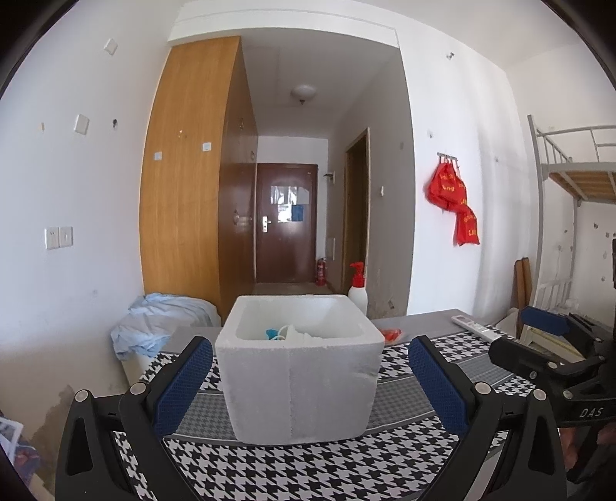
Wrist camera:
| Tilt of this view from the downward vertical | 84° |
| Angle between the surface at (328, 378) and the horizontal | 90° |
